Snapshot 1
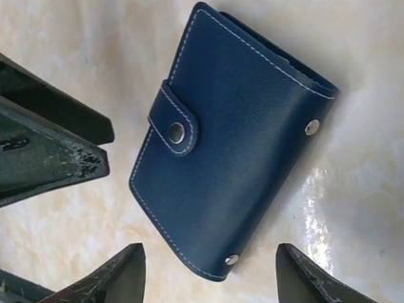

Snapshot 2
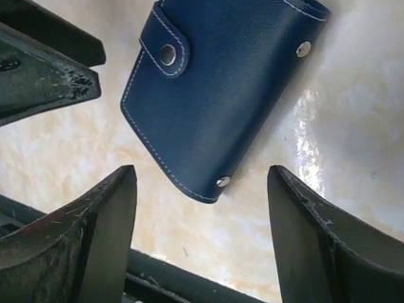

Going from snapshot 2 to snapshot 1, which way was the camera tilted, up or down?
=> Up.
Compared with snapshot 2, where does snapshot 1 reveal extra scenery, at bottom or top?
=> Top.
